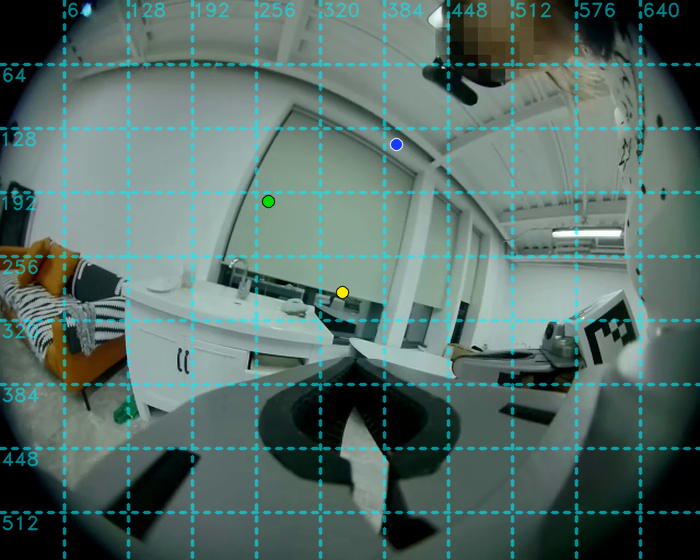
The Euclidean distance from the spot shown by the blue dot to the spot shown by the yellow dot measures 163 centimetres.
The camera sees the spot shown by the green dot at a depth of 115 centimetres.
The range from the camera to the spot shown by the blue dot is 142 centimetres.
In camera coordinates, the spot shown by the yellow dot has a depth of 149 centimetres.
